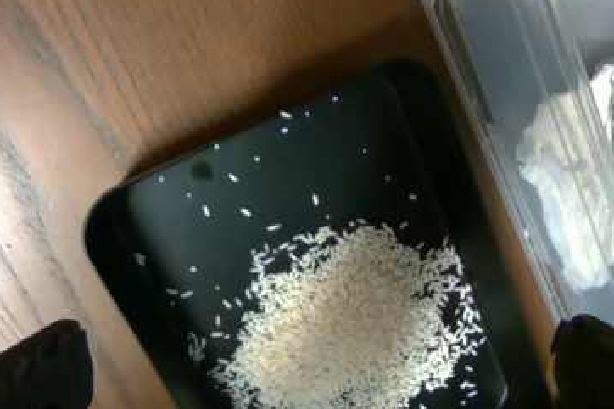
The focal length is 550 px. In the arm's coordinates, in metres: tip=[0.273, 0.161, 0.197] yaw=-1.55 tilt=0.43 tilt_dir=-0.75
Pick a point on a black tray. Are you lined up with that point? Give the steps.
Black tray: at (370, 133)
Where the gripper would land: (198, 157)
Error right in the image: about 0.097 m
Error up in the image: about 0.010 m
Image right, in the arm's axes = (cos(yaw), sin(yaw)) = (cos(-1.55), sin(-1.55)) = (0.021, -1.000)
Image up, in the arm's axes = (-sin(yaw), cos(yaw)) = (1.000, 0.021)
Move = error right * image right + error up * image up = 0.097 * (0.021, -1.000) + 0.010 * (1.000, 0.021) = (0.012, -0.097) m
Goal = tip + move = (0.273, 0.161) + (0.012, -0.097) = (0.285, 0.064) m
Distance to move = sqrt(0.012^2 + (-0.097)^2) = 0.098 m
Lined up (within 0.02 m)? 0.098 >= 0.02, so no
